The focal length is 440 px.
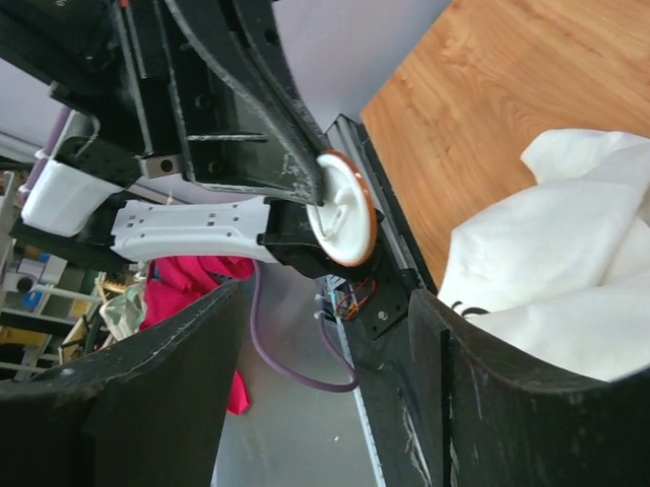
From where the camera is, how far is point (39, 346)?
3937 mm

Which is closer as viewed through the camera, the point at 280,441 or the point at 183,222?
the point at 183,222

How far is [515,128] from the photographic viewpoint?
434 mm

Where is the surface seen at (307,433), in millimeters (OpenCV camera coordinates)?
(-21, 236, 542)

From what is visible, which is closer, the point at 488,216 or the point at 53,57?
the point at 53,57

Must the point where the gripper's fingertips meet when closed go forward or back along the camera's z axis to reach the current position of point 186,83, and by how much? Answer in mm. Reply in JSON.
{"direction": "forward", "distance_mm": 44}

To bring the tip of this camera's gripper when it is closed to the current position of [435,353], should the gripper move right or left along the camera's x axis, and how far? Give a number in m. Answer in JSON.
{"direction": "right", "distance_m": 0.024}

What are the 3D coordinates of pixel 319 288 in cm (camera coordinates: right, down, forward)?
(-0.7, 6.4, 61.9)

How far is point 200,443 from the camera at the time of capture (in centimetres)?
10.0

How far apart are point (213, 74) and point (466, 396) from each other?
17.6 cm

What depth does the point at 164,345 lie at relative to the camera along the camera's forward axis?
0.307ft

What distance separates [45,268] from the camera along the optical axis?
0.788 meters

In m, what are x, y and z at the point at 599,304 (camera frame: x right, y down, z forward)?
(0.135, 0.030, 0.208)

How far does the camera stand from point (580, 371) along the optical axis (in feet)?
0.652

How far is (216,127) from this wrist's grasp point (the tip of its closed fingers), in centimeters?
10.2

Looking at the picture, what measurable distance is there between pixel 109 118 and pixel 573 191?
0.317 meters

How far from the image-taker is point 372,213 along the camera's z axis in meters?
0.146

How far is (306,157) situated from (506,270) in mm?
205

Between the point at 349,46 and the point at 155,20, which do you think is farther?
the point at 349,46

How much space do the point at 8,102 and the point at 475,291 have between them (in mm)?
687

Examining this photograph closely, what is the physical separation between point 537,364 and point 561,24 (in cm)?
47.1

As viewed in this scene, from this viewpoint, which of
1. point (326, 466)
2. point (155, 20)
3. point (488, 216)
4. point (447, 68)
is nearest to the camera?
point (155, 20)

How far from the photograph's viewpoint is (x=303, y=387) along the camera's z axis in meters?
0.577

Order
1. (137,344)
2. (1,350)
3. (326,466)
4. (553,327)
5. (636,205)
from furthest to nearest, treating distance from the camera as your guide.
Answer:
(1,350)
(326,466)
(636,205)
(553,327)
(137,344)

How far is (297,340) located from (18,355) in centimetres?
427.6

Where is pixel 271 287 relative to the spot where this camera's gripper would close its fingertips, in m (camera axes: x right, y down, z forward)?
(-0.088, 0.057, 0.585)

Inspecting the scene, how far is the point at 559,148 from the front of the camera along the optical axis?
362mm
